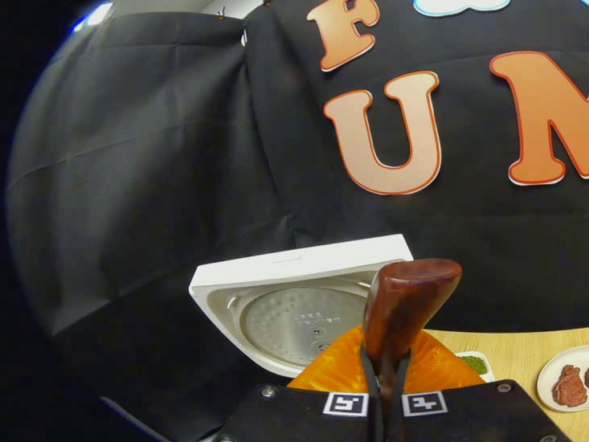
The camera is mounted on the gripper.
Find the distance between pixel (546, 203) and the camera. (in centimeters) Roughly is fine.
31 cm.

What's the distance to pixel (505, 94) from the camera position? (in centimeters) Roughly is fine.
30 cm.

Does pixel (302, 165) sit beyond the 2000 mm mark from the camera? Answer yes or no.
No.

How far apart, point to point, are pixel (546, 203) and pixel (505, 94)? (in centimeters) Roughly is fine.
27 cm.

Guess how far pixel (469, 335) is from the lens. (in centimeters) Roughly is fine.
45 cm.

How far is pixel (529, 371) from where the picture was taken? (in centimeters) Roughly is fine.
25 cm.

